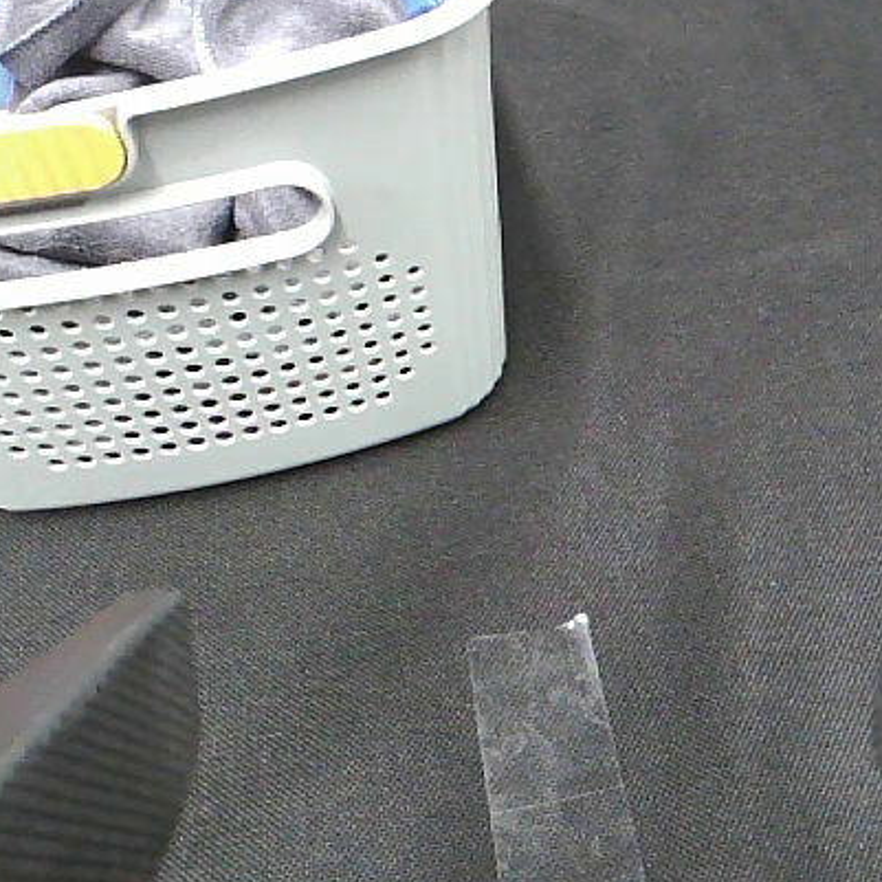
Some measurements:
Specify the displacement of the fingertips to the towel located at [199, 12], resolved along the gripper's left-right, up-down and forward-back axes. Use cm.
Answer:
Left by 13.2 centimeters, up by 5.5 centimeters, forward by 37.2 centimeters.
Which direction, left or right, aligns the end effector with the grey basket located at [276, 364]?
Answer:
Left.
How far must the end effector move forward until its tips are level with the grey basket located at [276, 364]? Use cm.
Answer:
~26.4 centimeters.
